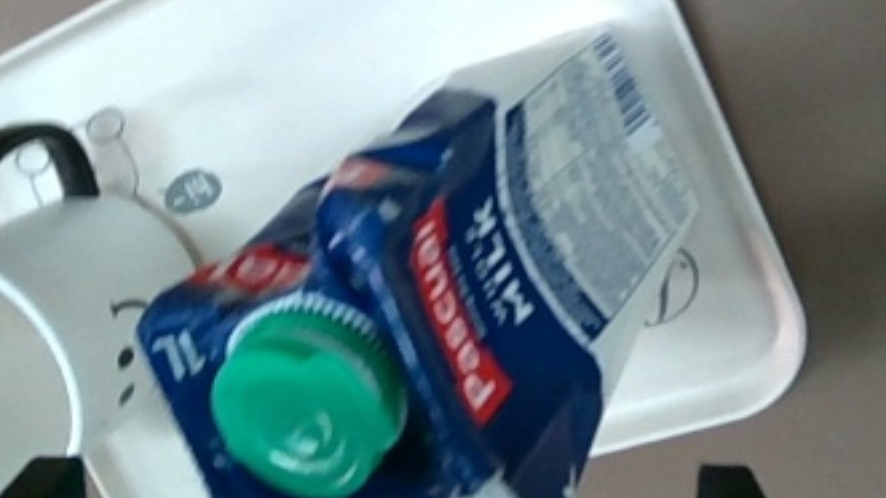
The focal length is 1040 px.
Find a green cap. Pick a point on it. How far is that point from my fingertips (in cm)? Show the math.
Where the fingertips would meet: at (402, 491), depth ≈ 16.4 cm
Green cap: at (306, 389), depth ≈ 16.7 cm
Forward = object depth - fingertip depth = 16.7 - 16.4 = 0.3 cm
Right of the fingertips ≈ -1.6 cm
Down from the fingertips ≈ -1.5 cm
Straight-line distance = √(forward² + right² + down²) = √(0.3² + (-1.6)² + (-1.5)²) = 2.2 cm
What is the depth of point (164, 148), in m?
0.404
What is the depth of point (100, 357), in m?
0.346
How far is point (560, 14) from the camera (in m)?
0.341
